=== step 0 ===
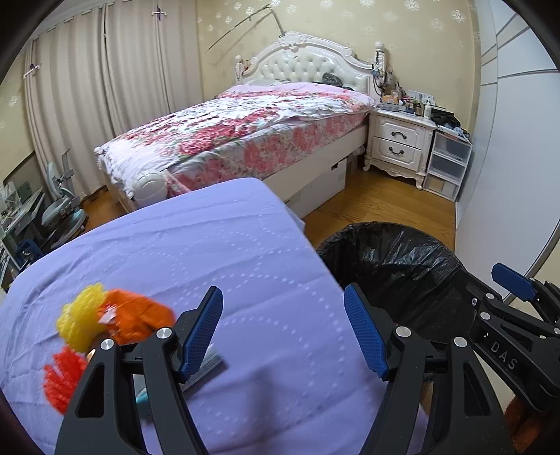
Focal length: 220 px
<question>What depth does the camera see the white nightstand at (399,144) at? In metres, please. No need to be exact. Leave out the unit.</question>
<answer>1.4</answer>
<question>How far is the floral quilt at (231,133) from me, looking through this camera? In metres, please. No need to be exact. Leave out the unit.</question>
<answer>0.6</answer>
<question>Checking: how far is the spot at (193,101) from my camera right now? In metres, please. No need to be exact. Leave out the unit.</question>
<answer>2.5</answer>
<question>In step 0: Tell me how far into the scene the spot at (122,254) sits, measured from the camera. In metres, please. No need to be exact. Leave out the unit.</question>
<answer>0.2</answer>
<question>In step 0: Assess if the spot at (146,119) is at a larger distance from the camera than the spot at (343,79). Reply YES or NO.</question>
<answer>YES.</answer>
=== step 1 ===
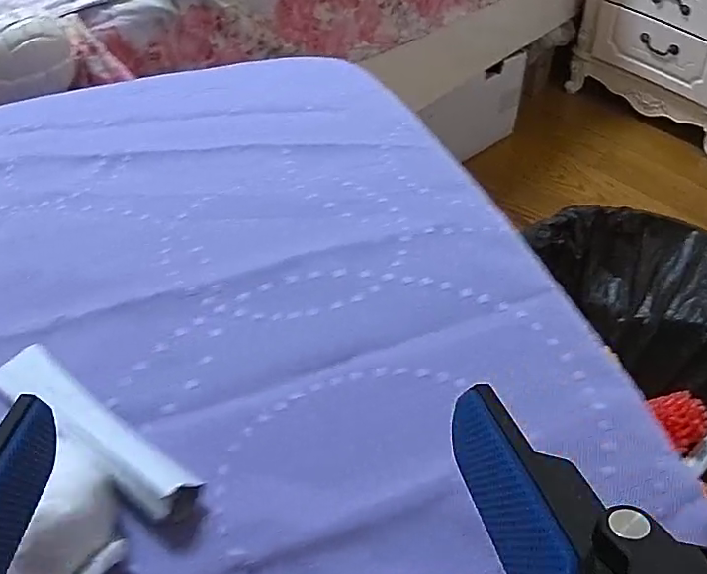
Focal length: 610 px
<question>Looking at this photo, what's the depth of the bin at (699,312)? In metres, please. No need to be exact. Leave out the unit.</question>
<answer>0.4</answer>
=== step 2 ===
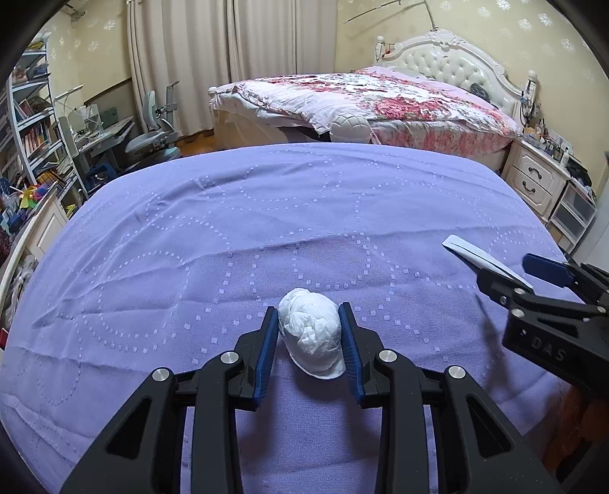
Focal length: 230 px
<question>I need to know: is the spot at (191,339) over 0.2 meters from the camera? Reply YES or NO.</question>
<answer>NO.</answer>
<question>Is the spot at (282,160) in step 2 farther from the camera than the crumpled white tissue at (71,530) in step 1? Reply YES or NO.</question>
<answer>YES.</answer>
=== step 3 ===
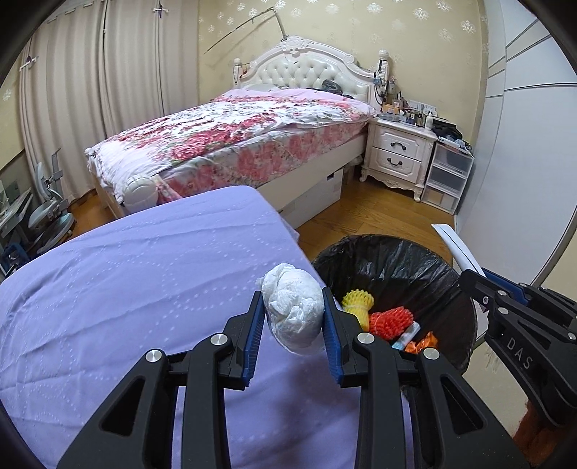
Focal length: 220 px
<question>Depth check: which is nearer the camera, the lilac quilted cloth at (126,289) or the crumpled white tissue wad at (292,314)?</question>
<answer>crumpled white tissue wad</answer>
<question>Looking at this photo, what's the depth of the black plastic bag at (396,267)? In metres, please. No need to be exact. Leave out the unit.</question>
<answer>0.4</answer>
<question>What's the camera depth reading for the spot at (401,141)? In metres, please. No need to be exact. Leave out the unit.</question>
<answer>1.4</answer>
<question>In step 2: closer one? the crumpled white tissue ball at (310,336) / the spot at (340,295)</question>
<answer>crumpled white tissue ball at (310,336)</answer>
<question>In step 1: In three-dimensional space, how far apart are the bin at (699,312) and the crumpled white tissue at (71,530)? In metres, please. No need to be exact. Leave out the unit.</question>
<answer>0.4</answer>
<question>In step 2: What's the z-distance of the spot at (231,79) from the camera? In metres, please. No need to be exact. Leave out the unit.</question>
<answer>1.9</answer>
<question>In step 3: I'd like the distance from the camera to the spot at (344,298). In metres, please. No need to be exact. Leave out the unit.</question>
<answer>0.4</answer>
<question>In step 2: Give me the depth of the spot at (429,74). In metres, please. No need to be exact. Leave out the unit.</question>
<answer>1.6</answer>
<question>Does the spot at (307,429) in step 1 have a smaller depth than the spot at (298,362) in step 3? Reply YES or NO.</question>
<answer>NO.</answer>
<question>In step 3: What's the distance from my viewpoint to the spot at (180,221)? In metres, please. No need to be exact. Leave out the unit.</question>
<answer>0.3</answer>
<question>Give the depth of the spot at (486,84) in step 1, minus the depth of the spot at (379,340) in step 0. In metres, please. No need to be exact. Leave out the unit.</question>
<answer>1.3</answer>
